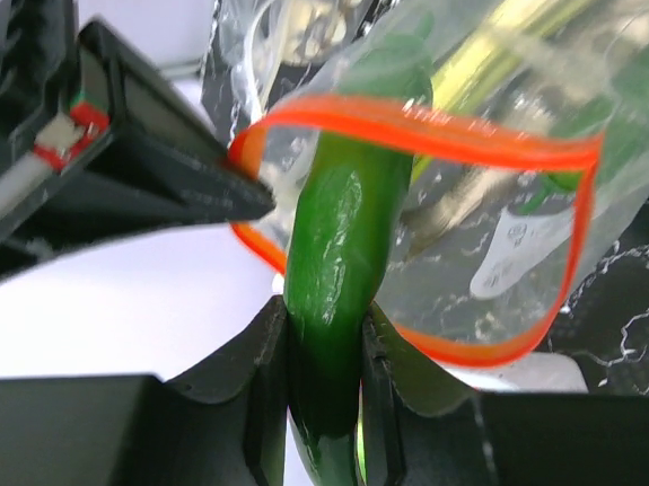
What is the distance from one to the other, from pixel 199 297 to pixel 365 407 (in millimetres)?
607

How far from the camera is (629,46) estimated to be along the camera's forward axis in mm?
255

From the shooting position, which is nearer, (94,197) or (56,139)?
(56,139)

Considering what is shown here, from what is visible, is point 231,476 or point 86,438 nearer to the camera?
point 86,438

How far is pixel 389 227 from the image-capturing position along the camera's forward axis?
128mm

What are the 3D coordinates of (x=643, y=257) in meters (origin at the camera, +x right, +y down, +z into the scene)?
(0.217, 0.010, 0.291)

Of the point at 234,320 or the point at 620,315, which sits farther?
the point at 234,320

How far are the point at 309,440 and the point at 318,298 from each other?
4.3 centimetres

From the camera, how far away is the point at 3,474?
30 mm

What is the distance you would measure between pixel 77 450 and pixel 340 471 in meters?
0.113

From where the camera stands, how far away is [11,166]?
0.108 m

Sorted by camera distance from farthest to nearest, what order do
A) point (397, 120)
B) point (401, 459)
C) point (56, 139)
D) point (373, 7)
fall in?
1. point (373, 7)
2. point (397, 120)
3. point (56, 139)
4. point (401, 459)

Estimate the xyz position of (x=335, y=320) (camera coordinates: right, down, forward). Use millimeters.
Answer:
(3, 21, 119)

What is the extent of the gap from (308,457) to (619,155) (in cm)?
26.3

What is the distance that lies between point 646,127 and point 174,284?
2.000ft

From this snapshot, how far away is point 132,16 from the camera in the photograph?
2.232 feet

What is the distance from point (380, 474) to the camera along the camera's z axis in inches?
3.15

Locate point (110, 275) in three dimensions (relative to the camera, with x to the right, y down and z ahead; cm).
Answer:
(-31.5, 4.8, 64.9)

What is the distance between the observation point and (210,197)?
16.8 cm

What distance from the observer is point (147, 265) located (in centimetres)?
67.5

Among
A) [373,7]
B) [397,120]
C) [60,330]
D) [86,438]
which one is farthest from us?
[60,330]

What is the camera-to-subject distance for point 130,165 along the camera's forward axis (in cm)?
14.0

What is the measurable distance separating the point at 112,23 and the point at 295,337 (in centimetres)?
72.5
